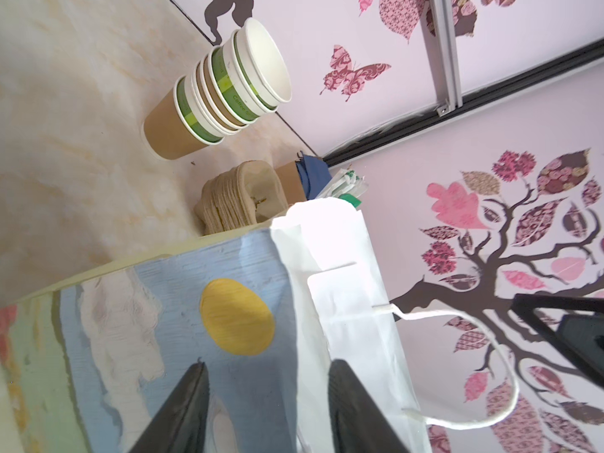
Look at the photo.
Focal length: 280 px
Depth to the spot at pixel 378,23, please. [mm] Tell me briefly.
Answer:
Somewhere near 659 mm.
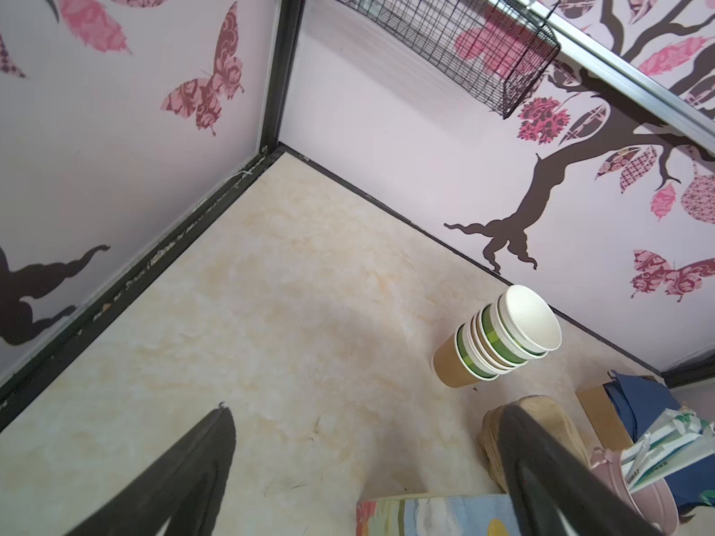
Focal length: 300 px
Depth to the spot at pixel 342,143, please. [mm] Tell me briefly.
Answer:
Somewhere near 671 mm.
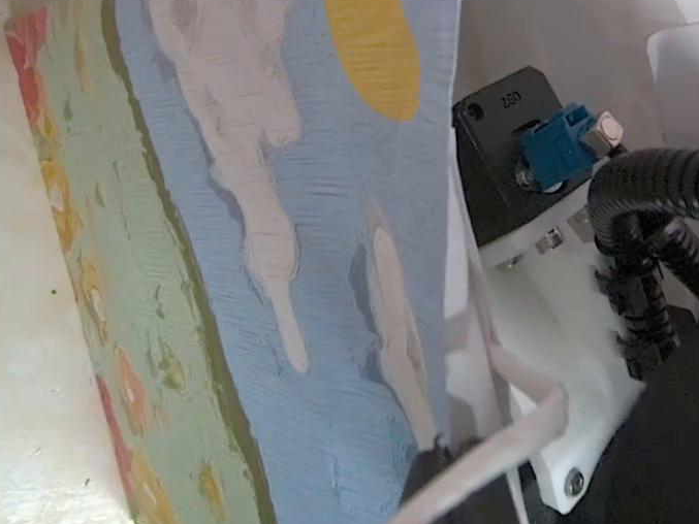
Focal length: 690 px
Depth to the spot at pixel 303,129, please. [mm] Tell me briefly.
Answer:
Somewhere near 119 mm.
